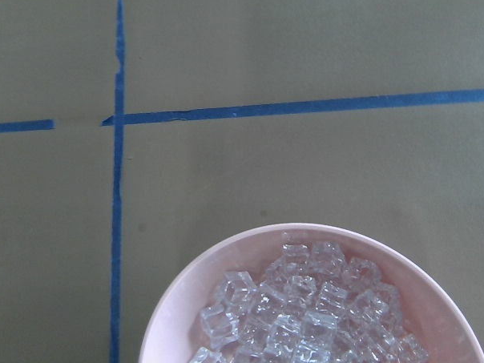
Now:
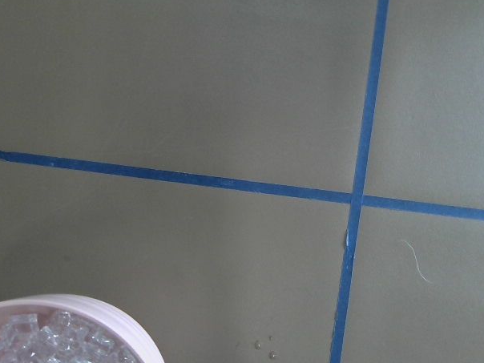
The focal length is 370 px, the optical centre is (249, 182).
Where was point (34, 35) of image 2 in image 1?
out of view
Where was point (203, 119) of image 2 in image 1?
[396, 32]
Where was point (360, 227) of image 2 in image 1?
out of view
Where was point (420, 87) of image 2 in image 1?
out of view
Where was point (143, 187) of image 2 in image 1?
[337, 120]
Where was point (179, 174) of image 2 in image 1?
[378, 98]
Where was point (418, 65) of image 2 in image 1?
out of view
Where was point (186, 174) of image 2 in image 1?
[386, 96]
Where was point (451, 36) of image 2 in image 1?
out of view
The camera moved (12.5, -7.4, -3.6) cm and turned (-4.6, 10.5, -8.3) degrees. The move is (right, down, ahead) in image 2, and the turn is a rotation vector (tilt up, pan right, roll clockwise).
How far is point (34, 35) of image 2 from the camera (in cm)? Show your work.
In image 1: out of view, so can't triangulate
Estimated depth: about 34.7 cm
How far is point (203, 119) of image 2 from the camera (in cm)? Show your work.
In image 1: (396, 32)
Lens distortion: small
Corrected for the turn = (396, 32) rotated by (4.6, -10.5, 8.3) degrees = (347, 24)
Disparity in x = 347 - 203 = 144 px
Pixels from centre = 347 - 249 = 98 px
Depth = (focal length * move right - pixels from centre * move ahead) / disparity = (370 * 12.5 - 98 * (-3.6)) / 144 = (4625 - (-352.8)) / 144 = 4977.8 / 144 = 34.6 cm
